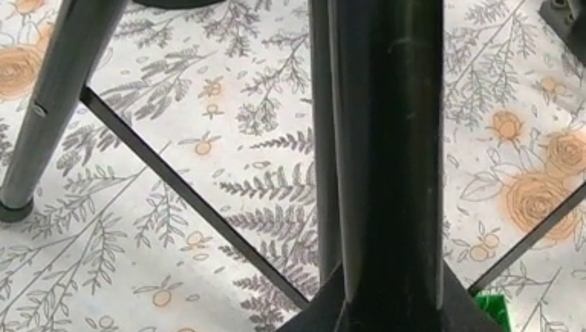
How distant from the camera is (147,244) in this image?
0.34m

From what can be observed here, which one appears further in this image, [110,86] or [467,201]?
[110,86]

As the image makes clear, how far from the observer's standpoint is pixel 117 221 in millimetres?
353

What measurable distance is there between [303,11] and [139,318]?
218 millimetres

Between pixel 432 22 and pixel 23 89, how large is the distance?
0.37 metres

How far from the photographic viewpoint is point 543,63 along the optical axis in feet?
1.31

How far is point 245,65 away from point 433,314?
330mm

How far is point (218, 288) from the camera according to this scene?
0.33 m

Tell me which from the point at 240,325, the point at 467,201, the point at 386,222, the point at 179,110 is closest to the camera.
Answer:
the point at 386,222

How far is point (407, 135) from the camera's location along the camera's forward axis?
0.08m

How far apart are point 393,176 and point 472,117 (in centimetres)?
31.1

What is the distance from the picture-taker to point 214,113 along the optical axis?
15.31 inches

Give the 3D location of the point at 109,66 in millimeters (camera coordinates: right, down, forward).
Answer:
(-105, -58, 412)

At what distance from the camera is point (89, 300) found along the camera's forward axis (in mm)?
329

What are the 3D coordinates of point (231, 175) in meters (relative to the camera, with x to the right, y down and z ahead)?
(-0.031, 0.005, 0.365)

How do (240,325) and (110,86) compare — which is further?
(110,86)

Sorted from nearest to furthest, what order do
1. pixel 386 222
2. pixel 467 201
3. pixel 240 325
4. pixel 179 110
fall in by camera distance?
pixel 386 222 → pixel 240 325 → pixel 467 201 → pixel 179 110

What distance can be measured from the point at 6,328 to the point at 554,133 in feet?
0.99

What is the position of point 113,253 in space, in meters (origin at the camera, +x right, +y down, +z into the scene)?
(-0.086, 0.043, 0.342)

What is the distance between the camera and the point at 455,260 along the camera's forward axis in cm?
32.8

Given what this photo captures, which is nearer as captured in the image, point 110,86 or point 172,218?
point 172,218

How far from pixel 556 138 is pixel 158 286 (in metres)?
0.23

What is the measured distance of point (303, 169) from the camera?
36.4 cm
